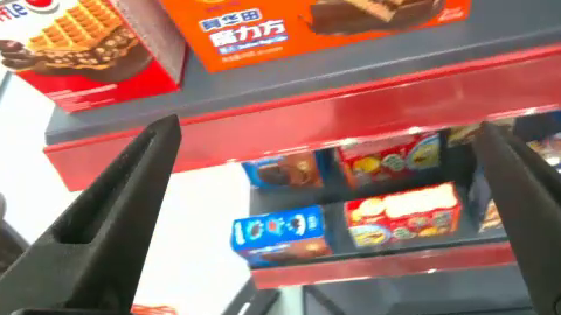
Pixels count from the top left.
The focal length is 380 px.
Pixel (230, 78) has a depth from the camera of 248 millimetres.
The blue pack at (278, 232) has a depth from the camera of 533 millimetres.
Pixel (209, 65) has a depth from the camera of 251 millimetres.
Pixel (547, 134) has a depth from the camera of 437 millimetres.
